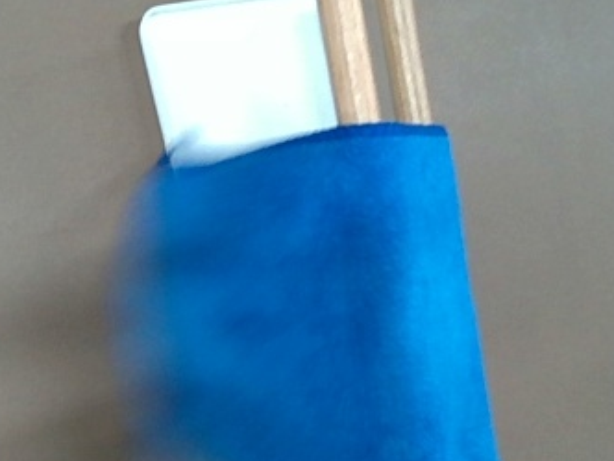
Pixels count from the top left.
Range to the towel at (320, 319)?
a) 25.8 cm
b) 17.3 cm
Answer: a) 25.8 cm
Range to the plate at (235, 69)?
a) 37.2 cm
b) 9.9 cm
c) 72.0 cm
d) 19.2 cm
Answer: a) 37.2 cm
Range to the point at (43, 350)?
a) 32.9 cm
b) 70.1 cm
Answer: a) 32.9 cm
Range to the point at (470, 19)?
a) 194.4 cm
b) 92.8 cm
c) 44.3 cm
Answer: c) 44.3 cm
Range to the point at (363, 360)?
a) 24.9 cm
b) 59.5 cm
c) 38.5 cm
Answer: a) 24.9 cm
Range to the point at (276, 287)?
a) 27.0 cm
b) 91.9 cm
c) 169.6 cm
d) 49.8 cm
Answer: a) 27.0 cm
